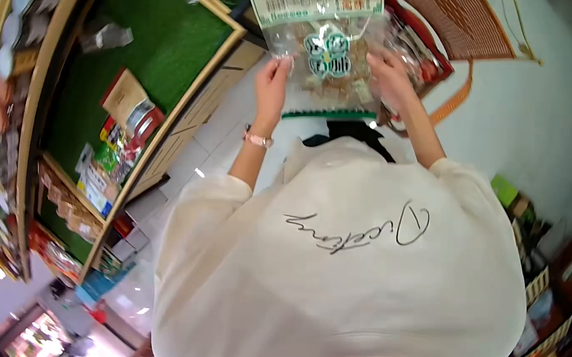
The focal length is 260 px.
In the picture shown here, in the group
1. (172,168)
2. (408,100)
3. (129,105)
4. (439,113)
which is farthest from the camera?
(172,168)

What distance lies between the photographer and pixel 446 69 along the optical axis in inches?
28.38

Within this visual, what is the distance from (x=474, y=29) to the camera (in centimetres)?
49.6

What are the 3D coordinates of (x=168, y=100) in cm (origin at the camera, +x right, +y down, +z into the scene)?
(-41.6, -27.2, 81.4)

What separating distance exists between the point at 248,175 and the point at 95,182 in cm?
94.9

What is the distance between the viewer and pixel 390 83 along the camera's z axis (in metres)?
0.404

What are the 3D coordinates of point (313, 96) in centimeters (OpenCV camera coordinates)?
(5.6, -16.1, 48.6)

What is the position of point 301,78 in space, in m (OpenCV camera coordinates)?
(0.031, -0.187, 0.458)

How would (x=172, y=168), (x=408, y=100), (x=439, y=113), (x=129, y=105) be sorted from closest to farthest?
(x=408, y=100)
(x=439, y=113)
(x=129, y=105)
(x=172, y=168)

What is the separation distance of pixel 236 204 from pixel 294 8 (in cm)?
33.0

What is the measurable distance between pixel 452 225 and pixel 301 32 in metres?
0.373

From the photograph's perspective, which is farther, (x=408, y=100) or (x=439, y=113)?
(x=439, y=113)

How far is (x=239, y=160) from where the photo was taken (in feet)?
1.449

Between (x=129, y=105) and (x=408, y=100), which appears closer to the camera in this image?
(x=408, y=100)

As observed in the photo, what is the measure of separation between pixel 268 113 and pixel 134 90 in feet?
2.146

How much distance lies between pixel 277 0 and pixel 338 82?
185 mm

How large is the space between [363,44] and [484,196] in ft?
1.029

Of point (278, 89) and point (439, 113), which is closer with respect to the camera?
point (278, 89)

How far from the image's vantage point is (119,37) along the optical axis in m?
0.702

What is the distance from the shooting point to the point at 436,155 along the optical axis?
0.399 m

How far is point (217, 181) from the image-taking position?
43.5 cm

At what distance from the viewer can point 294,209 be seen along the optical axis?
1.028 feet

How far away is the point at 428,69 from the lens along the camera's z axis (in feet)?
2.584
